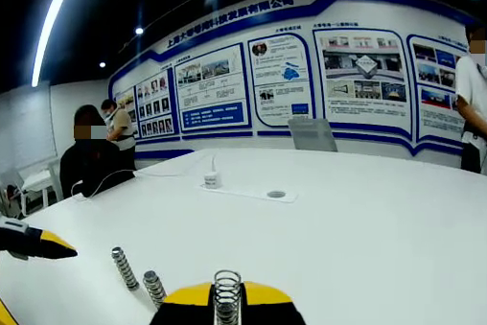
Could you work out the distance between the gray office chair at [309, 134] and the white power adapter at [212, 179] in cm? 107.8 centimeters.
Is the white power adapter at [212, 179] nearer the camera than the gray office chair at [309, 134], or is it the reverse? The white power adapter.
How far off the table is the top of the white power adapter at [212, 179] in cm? 4.0 centimeters.
